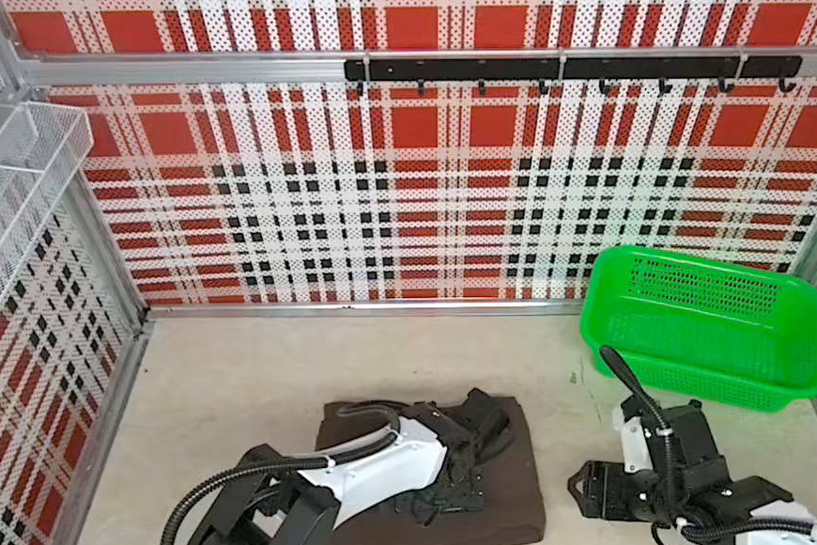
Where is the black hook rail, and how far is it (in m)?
(480, 70), 0.908 m
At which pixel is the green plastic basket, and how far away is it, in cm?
(738, 333), 119.5 cm
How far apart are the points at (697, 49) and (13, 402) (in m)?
1.04
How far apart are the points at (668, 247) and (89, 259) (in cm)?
98.8
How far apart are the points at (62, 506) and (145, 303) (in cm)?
41.3
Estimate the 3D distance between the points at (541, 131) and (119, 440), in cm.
80.6
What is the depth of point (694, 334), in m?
1.20
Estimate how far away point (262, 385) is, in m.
1.14
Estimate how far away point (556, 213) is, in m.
1.17
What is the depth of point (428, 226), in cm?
118.0
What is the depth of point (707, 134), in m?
1.03
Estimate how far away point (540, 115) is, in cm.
101.3
